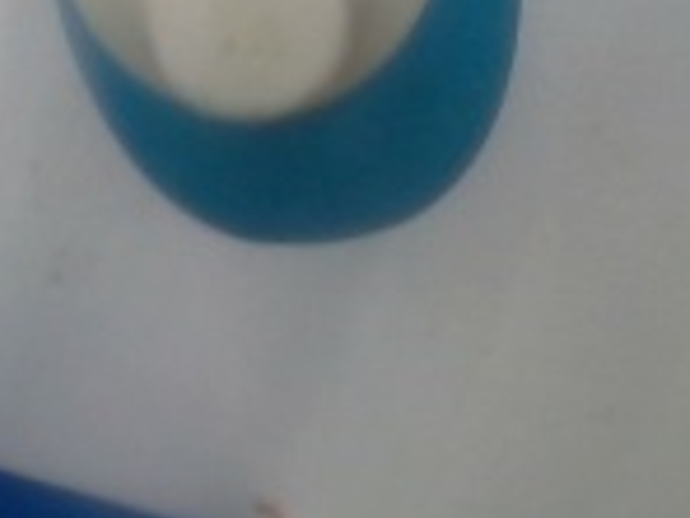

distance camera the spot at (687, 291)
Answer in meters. 0.28
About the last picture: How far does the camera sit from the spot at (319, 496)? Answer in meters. 0.30
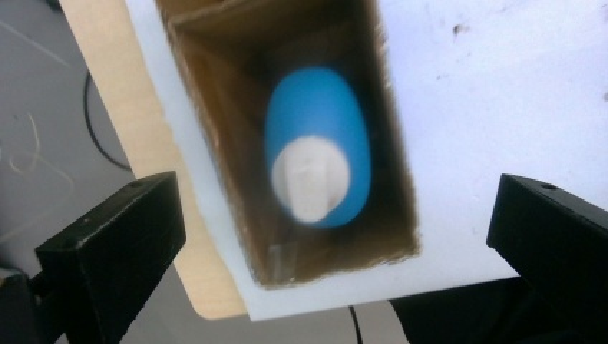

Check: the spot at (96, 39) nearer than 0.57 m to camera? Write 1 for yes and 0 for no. 1
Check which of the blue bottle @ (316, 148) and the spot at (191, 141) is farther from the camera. spot at (191, 141)
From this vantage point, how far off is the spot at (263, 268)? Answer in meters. 0.18
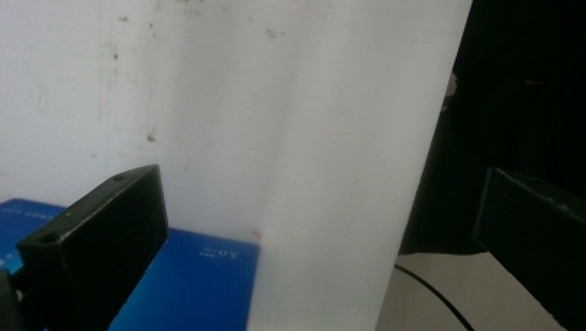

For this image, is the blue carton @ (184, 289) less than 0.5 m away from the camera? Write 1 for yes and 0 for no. 1
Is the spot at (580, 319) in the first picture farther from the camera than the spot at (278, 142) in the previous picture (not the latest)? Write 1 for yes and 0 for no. 1
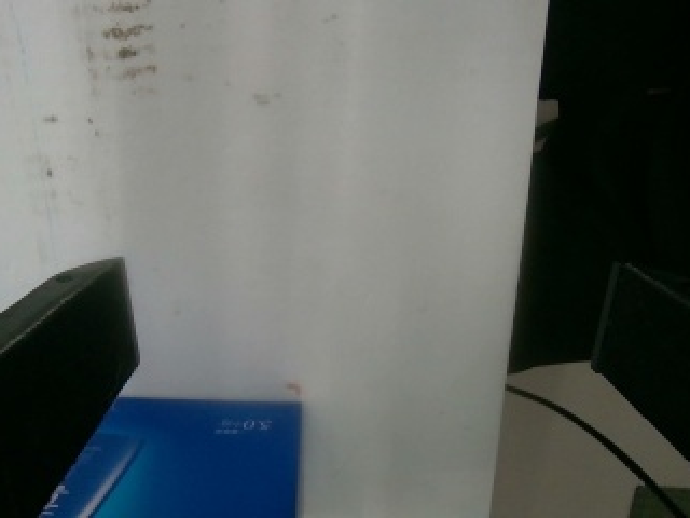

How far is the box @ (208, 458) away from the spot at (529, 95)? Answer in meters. 0.28
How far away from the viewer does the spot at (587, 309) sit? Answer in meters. 0.43
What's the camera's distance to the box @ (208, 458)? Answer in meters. 0.26
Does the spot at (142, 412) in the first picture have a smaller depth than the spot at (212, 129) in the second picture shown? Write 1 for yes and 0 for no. 0
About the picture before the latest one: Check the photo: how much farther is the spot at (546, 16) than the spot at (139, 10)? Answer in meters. 0.10
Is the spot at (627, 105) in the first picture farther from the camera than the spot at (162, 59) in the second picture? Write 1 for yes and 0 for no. 0
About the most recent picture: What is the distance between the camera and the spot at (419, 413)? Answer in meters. 0.33
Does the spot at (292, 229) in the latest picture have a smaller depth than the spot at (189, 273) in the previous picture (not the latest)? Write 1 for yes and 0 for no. 0
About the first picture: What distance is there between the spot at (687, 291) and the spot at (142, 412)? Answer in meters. 0.16
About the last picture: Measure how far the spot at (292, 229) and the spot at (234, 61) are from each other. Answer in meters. 0.10
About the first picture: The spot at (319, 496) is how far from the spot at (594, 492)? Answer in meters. 0.08
